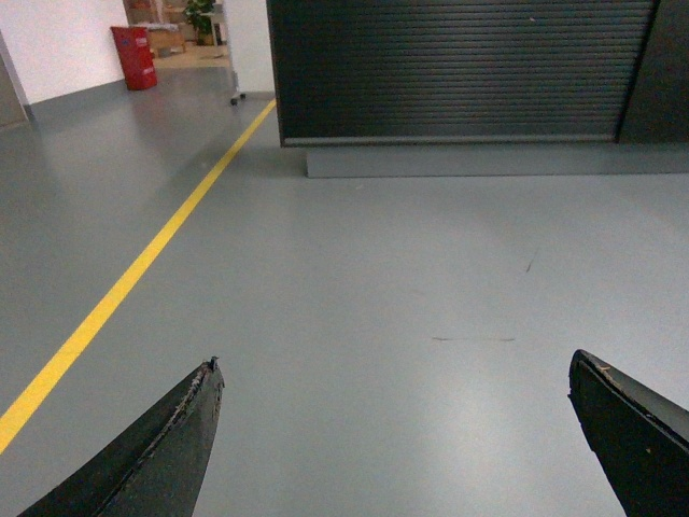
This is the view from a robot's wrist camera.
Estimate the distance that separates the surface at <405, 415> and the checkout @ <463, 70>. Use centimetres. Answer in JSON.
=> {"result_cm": 135}
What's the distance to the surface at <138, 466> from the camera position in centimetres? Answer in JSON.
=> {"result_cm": 7}
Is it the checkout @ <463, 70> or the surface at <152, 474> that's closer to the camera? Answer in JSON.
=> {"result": "surface at <152, 474>"}
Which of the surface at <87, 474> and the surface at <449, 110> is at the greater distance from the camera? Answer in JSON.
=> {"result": "surface at <449, 110>"}
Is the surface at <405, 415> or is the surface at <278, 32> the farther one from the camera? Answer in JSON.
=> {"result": "surface at <278, 32>"}
